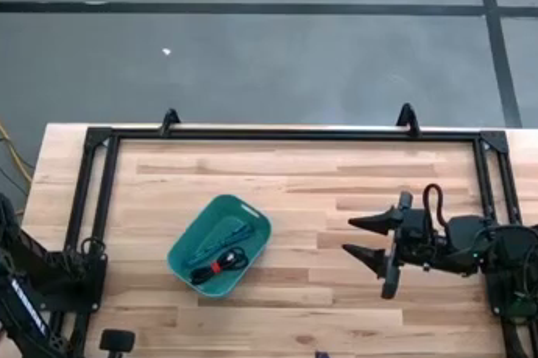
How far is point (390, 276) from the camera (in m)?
0.75
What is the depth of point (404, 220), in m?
0.75
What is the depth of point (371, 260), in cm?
81.4
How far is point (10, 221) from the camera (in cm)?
68.4
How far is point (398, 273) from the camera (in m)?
0.76
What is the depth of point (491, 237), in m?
0.71
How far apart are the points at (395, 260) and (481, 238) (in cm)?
14.2
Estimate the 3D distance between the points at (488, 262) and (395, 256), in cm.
13.9
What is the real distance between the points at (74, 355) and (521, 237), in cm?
69.8
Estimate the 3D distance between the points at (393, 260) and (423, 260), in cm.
4.6
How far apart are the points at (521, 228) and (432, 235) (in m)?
0.14
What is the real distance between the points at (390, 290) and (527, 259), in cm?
21.7
